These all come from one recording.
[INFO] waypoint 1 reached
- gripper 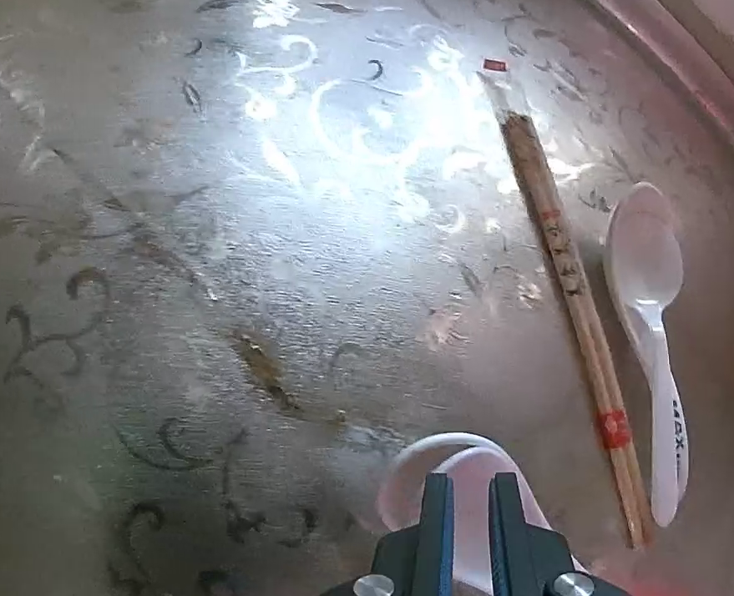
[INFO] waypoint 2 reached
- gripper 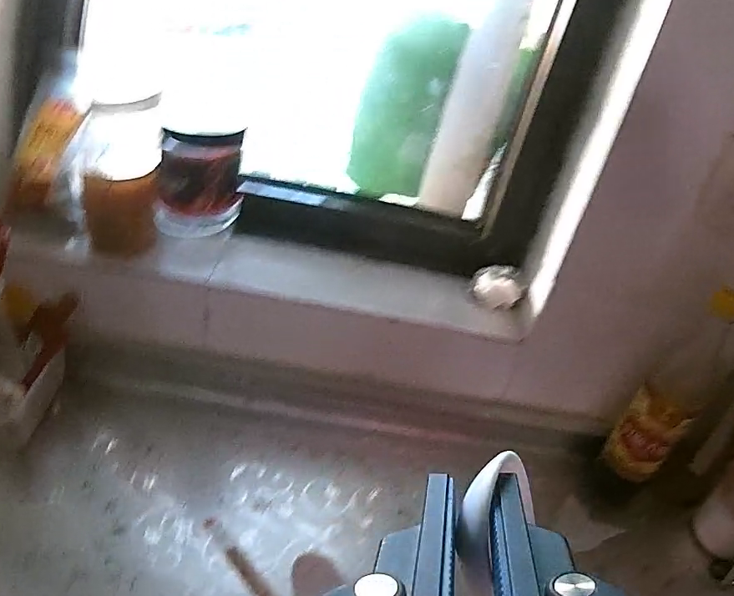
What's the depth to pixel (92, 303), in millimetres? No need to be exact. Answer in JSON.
{"estimate_mm": 467}
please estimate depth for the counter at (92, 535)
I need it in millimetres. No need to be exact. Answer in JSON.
{"estimate_mm": 344}
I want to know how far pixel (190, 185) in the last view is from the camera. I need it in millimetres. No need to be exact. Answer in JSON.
{"estimate_mm": 415}
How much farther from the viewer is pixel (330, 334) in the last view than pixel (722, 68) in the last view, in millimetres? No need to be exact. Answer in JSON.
{"estimate_mm": 162}
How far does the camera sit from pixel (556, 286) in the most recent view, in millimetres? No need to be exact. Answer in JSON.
{"estimate_mm": 439}
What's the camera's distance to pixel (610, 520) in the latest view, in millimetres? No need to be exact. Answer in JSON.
{"estimate_mm": 448}
